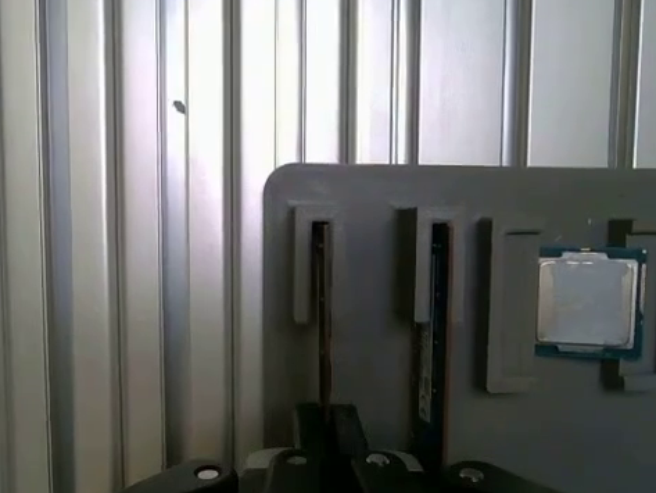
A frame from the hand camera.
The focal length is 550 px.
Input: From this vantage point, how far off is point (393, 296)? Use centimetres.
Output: It's about 18.5 cm away.
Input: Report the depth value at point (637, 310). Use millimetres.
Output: Its depth is about 186 mm.
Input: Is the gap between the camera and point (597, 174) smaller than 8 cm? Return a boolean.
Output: false
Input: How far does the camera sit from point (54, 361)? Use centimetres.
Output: I'd say 18.2 cm.
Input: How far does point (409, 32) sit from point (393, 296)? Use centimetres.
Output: It comes to 9.0 cm.
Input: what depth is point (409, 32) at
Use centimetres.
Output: It's roughly 19.3 cm from the lens.
